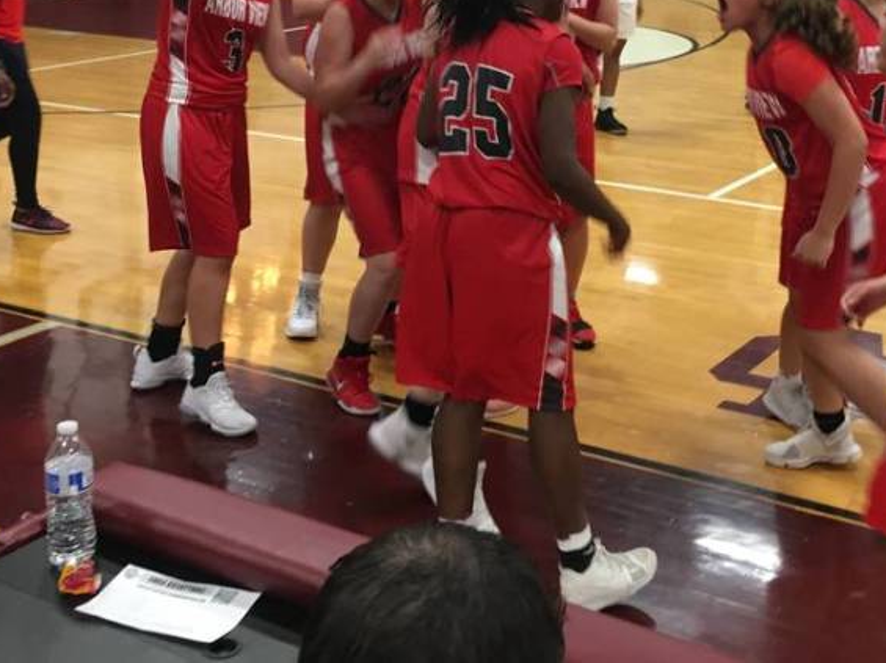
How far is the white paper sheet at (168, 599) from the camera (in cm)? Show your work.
Edge pixels: (76, 610), (259, 593)
Real size ≈ 38.8 cm
Apparent size = √((259 − 76)² + (610 − 593)²) = 184 px
Focal length ≈ 1350 px
Depth = focal length × real size ÷ apparent size = 1350 × 38.8 ÷ 184 = 284.7 cm
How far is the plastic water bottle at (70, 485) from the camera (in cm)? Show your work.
Edge pixels: (66, 419), (72, 562)
Real size ≈ 32.0 cm
Apparent size = √((72 − 66)² + (562 − 419)²) = 143 px
Depth = focal length × real size ÷ apparent size = 1350 × 32.0 ÷ 143 = 302.1 cm
